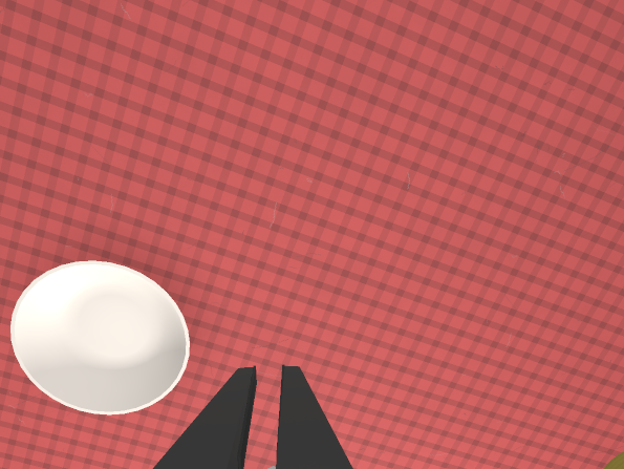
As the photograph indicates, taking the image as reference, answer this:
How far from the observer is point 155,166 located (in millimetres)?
338

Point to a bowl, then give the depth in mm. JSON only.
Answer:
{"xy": [100, 337], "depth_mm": 375}

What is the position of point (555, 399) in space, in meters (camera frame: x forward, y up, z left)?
(0.425, -0.160, -0.237)

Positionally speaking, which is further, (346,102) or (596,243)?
(596,243)

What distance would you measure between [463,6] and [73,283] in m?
0.370

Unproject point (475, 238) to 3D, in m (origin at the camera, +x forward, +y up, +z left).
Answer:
(0.371, -0.003, -0.140)

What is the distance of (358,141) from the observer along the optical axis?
0.341 m

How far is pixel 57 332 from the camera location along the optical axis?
36.7 centimetres

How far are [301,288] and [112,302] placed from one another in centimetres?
15.9

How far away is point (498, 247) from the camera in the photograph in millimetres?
374

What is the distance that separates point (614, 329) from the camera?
15.94 inches

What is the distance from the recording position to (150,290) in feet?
1.164

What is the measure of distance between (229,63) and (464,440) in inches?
16.11

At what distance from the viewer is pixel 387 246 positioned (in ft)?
1.208

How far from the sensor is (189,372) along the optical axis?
0.394 metres

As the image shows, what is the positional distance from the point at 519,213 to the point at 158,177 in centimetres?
29.8

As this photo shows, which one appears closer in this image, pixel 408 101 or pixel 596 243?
pixel 408 101
